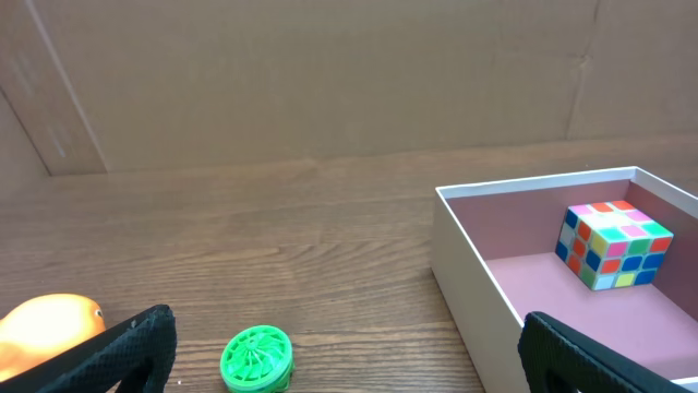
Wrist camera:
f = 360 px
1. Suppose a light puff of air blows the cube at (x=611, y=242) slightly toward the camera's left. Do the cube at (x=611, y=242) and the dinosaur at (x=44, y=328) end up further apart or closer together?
closer together
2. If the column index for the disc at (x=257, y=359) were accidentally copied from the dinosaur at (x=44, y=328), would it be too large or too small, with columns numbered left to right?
too small
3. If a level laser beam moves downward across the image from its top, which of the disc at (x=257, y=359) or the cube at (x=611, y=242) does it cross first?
the cube
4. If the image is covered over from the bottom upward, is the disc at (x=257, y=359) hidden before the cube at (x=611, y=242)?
yes
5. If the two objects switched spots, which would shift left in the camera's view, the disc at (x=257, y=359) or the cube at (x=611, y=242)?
the cube
